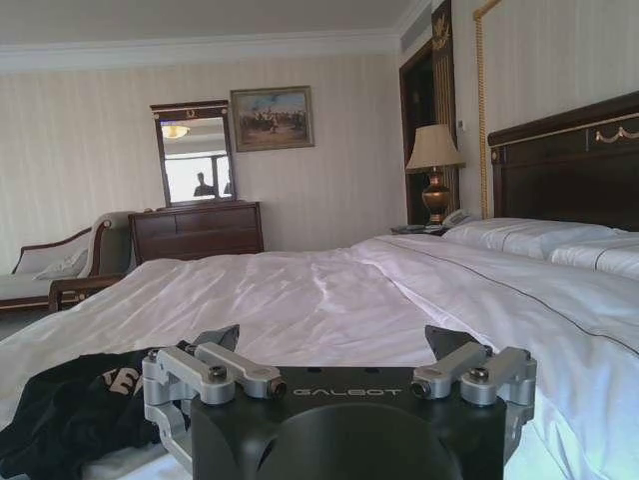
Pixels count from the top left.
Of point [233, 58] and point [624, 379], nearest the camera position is point [624, 379].
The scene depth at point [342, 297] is 1.11 m.
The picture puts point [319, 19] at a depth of 3.49 m.
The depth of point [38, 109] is 3.54 m.
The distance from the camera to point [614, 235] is 1.42 m.
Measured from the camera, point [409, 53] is 3.62 m away.
